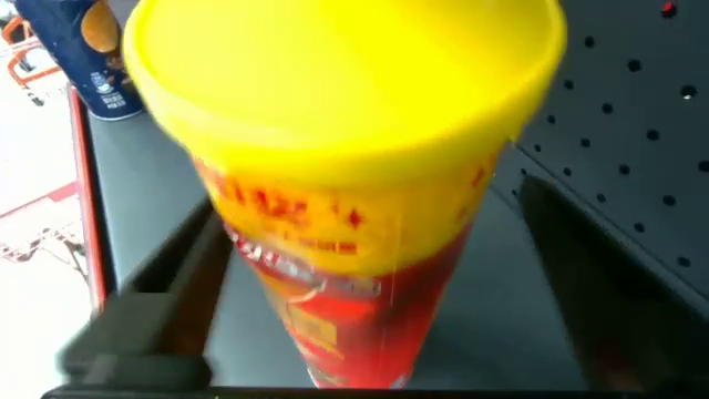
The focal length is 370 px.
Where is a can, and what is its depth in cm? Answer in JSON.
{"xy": [74, 26], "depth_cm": 30.1}
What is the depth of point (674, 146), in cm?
18.1
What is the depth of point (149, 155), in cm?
33.6
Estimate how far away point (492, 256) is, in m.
0.265
